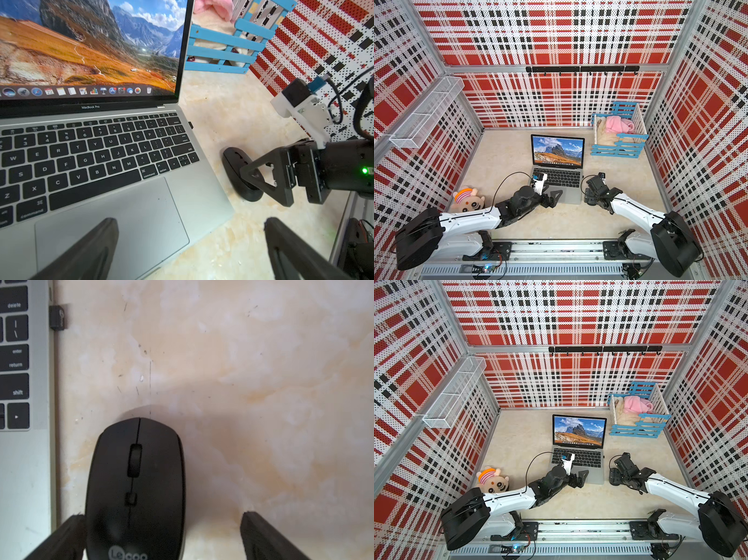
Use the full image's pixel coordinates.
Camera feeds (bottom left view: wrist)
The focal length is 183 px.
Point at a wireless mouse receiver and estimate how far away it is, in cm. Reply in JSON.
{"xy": [57, 317], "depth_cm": 12.9}
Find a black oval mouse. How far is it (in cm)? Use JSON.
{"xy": [136, 495], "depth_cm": 9.6}
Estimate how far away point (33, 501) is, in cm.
12.6
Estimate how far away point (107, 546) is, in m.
0.092
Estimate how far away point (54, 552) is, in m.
0.074
